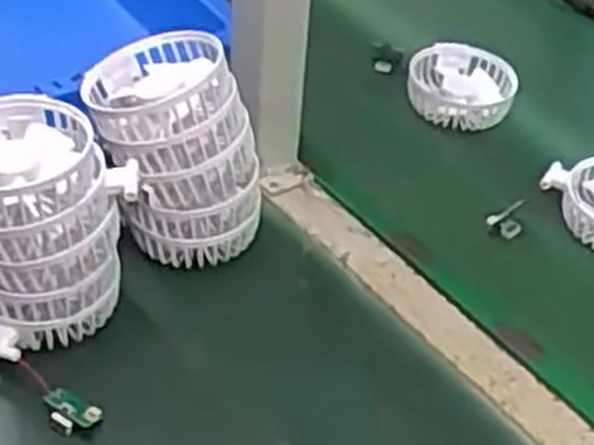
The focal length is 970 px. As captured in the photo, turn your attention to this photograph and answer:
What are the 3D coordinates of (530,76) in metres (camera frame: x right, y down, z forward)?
(0.227, -0.141, 0.936)

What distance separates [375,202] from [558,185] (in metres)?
0.14

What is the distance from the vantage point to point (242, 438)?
564 mm

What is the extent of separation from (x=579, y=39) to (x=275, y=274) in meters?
0.47

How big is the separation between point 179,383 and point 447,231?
0.23m

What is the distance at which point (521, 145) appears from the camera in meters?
0.77

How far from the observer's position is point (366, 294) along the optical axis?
0.65 meters

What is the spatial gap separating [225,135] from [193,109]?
3.4cm

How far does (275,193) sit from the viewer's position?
714mm

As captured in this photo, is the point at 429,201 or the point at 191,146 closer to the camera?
the point at 191,146

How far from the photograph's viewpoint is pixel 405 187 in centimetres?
75.0

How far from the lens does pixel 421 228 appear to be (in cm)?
71.3

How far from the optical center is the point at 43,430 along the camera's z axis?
1.855 feet

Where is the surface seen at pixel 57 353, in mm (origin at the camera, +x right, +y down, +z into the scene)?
(-144, 80, 597)

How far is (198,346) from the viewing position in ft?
2.00

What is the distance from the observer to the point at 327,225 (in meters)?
0.69

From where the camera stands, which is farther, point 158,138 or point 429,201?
point 429,201

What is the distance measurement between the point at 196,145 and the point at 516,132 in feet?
1.04

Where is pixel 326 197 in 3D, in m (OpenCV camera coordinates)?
(0.022, -0.019, 0.721)

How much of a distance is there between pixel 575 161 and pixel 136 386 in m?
0.37
